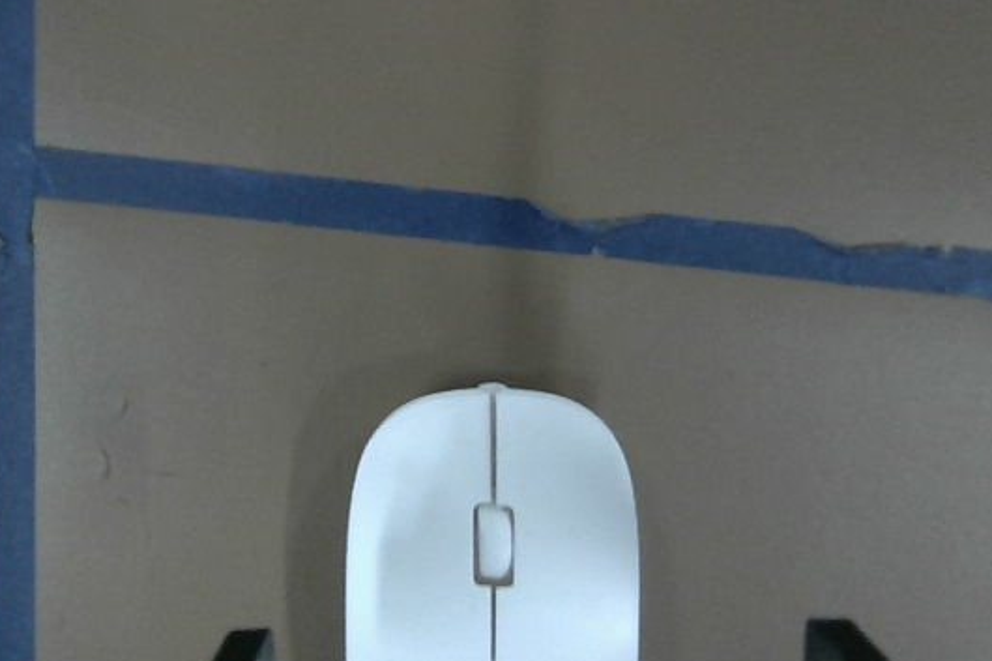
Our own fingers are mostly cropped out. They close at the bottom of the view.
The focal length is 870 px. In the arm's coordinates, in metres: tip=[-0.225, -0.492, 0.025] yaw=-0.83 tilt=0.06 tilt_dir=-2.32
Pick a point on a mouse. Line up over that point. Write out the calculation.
Mouse: pixel (493, 558)
Going straight down, the gripper lands at: (531, 624)
Offset right in the image: about -0.007 m
Offset up in the image: about 0.013 m
Image right, in the arm's axes = (cos(yaw), sin(yaw)) = (cos(-0.83), sin(-0.83)) = (0.675, -0.738)
Image up, in the arm's axes = (-sin(yaw), cos(yaw)) = (0.738, 0.675)
Move = offset right * image right + offset up * image up = -0.007 * (0.675, -0.738) + 0.013 * (0.738, 0.675) = (0.005, 0.014) m
New position = tip + move = (-0.225, -0.492) + (0.005, 0.014) = (-0.220, -0.478) m
Distance to move = sqrt(0.005^2 + 0.014^2) = 0.015 m
Lined up already (within 0.02 m)? 0.015 < 0.02, so yes
